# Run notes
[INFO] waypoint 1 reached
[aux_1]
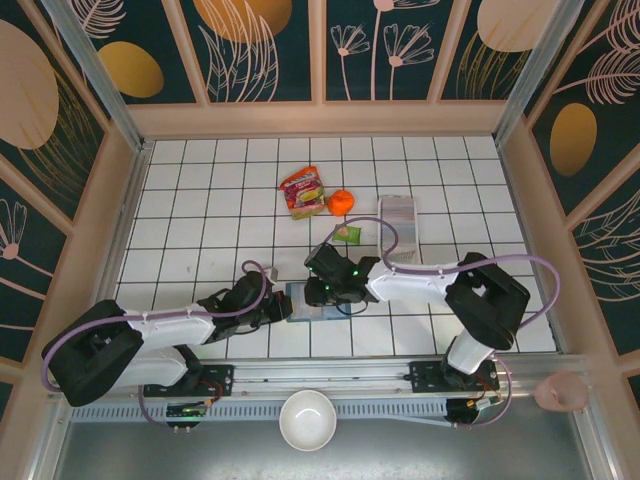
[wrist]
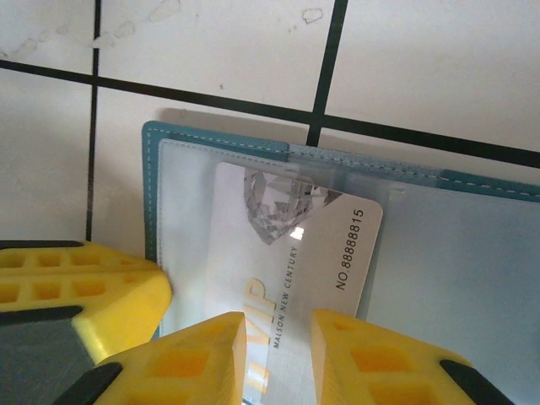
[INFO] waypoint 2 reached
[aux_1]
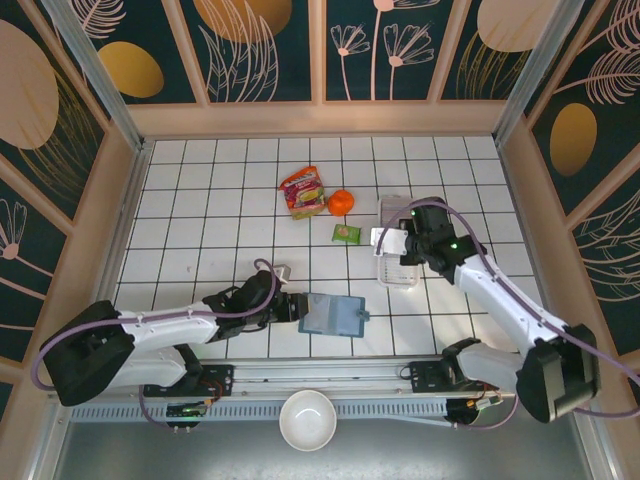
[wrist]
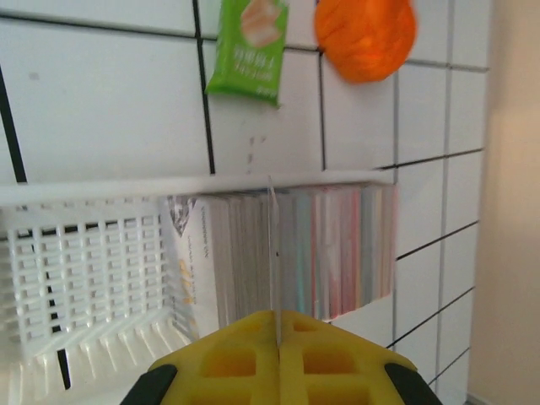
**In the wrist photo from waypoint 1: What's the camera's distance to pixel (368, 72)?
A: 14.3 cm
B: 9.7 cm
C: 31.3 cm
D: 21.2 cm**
B

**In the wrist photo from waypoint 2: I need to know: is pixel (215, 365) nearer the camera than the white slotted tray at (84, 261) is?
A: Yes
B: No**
A

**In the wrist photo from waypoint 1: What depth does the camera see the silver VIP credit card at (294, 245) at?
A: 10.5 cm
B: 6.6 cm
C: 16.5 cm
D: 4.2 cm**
A

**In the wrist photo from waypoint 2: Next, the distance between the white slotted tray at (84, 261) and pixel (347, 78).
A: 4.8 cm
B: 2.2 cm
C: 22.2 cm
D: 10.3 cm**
C

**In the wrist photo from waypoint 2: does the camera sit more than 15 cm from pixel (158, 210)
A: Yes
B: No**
A

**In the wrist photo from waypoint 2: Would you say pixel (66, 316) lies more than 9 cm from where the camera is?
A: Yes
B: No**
A

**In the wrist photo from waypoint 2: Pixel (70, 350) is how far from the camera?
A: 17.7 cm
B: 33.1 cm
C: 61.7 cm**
A

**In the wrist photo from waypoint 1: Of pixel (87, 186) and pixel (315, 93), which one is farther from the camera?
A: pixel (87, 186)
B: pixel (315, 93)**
A

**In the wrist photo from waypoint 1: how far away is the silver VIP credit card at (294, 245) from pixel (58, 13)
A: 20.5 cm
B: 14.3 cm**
B

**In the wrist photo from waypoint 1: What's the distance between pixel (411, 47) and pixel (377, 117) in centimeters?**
2.0 cm.

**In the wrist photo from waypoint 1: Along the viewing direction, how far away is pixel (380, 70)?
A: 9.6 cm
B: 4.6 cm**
A

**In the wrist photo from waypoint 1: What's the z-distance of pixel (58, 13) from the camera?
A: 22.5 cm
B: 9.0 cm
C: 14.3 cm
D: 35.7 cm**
C

